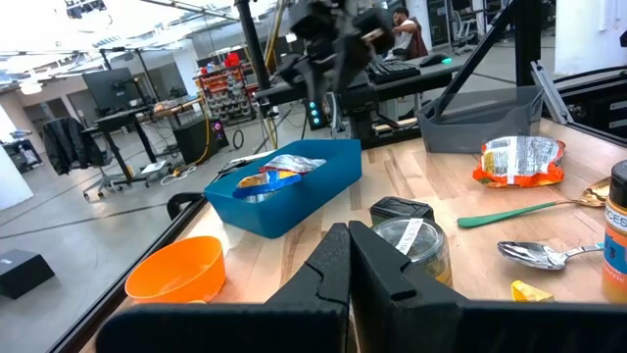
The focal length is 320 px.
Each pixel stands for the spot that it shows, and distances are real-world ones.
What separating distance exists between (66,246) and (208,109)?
2.67m

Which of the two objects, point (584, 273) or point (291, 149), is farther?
point (291, 149)

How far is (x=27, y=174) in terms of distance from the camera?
558.1 cm

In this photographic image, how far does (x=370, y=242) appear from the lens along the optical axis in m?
0.09

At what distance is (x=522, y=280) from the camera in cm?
28.9

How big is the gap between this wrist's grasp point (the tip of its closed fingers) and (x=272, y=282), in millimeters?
301

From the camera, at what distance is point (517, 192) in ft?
1.38

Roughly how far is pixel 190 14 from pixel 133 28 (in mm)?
816

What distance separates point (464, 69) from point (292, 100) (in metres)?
0.73

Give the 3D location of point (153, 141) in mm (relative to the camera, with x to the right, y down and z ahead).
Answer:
(-2583, -601, 5008)

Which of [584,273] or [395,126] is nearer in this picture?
[584,273]

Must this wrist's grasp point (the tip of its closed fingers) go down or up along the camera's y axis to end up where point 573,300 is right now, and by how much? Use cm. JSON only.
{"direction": "down", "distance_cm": 8.0}

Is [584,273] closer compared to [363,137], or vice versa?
[584,273]

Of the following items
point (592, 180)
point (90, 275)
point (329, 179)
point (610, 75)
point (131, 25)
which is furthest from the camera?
point (131, 25)

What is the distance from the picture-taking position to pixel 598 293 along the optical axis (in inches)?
10.15

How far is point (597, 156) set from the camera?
45.2 cm

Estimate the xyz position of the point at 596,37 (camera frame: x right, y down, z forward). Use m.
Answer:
(2.760, -1.398, 3.101)

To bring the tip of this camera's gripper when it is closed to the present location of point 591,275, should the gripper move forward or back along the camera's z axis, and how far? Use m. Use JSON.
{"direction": "forward", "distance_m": 0.166}

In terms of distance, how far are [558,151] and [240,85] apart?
4.92 m

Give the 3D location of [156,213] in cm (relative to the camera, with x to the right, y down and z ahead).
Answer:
(-164.3, 34.5, 324.4)

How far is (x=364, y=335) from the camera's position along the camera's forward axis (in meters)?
0.08

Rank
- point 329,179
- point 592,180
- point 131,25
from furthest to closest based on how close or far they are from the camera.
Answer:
point 131,25
point 329,179
point 592,180

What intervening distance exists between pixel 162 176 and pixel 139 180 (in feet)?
1.18

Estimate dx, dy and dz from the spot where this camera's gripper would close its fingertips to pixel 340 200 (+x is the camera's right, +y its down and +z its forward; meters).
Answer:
(0.031, 0.016, 0.429)

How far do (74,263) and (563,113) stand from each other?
334.6 cm

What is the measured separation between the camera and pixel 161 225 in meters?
2.92

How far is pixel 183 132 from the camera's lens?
4196mm
